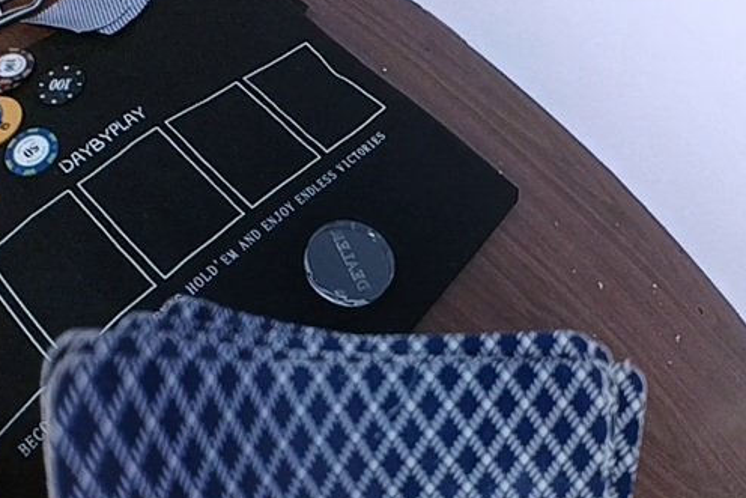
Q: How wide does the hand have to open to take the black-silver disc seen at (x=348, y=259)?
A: 6.0cm
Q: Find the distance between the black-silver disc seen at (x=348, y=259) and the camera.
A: 33.0cm
